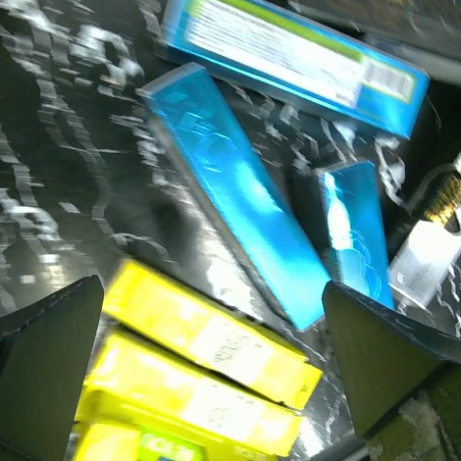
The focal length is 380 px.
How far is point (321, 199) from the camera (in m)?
0.266
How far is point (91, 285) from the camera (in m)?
0.134
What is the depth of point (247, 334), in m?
0.282
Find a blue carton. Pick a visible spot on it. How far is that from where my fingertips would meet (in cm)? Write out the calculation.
Where the fingertips would meet: at (214, 288), depth ≈ 14.9 cm
Blue carton: at (203, 137), depth ≈ 23.6 cm
Ahead = object depth - fingertip depth = 23.6 - 14.9 = 8.7 cm
Right of the fingertips ≈ -0.8 cm
Down from the fingertips ≈ -8.2 cm
Straight-line distance = √(ahead² + right² + down²) = √(8.7² + (-0.8)² + (-8.2)²) = 12.0 cm
